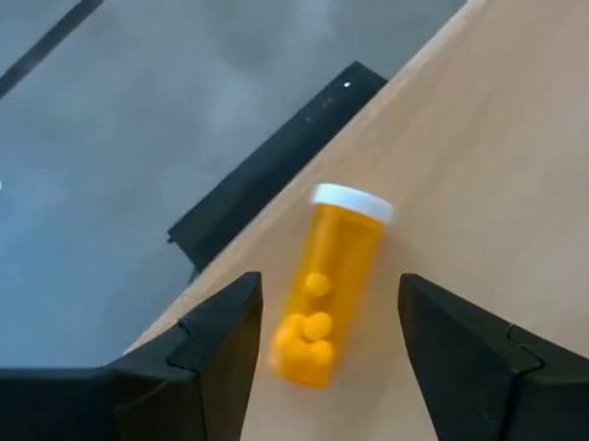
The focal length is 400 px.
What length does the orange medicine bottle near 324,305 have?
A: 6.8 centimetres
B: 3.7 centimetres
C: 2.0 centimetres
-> A
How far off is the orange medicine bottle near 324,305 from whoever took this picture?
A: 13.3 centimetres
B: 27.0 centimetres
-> A
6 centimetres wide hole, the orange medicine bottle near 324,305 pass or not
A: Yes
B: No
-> A
